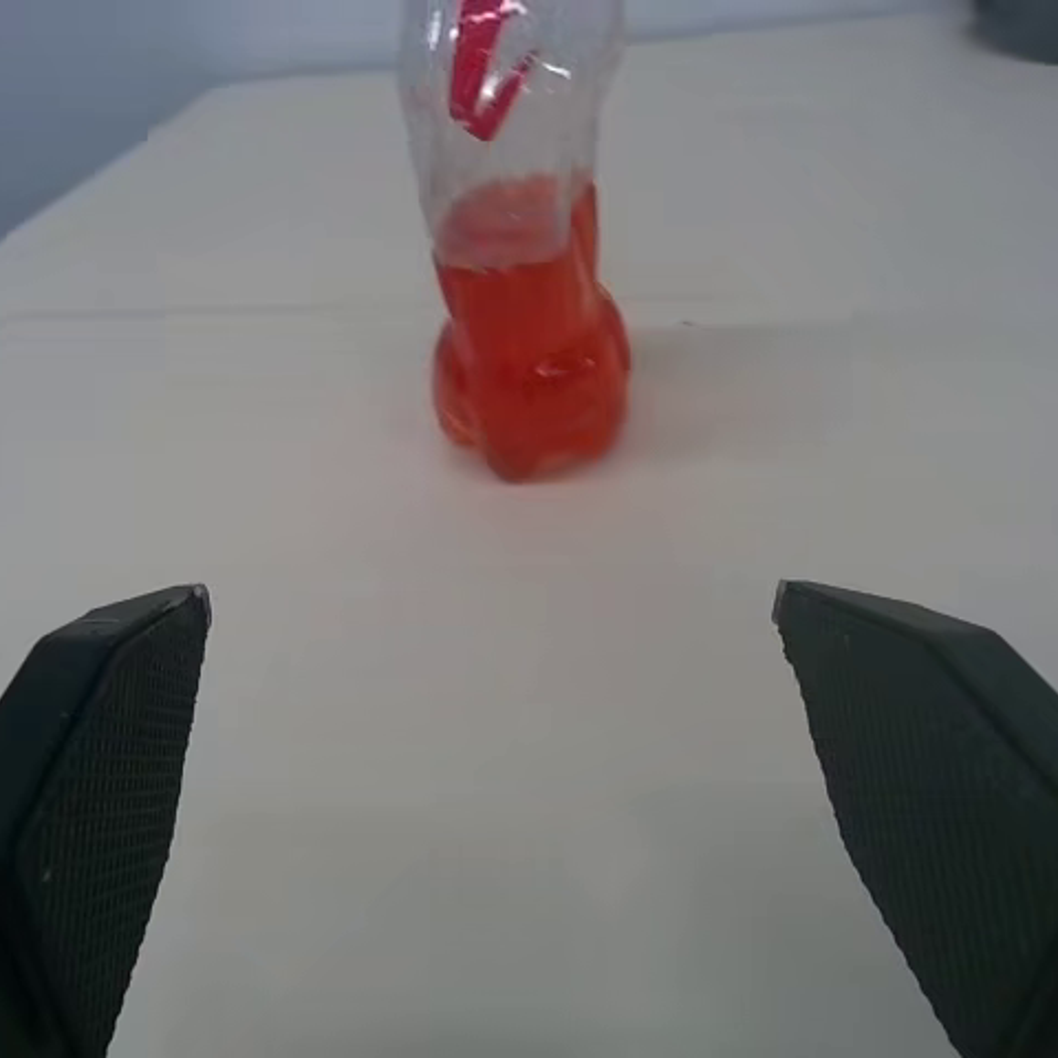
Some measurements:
Q: Cropping in from just one edge, from which edge, bottom or top, would the bottle at 505,78 survive longer than the drink?
A: Bottom.
Q: Sweeping upward from the bottom border of the picture, would the bottle at 505,78 be reached before the drink?
A: No.
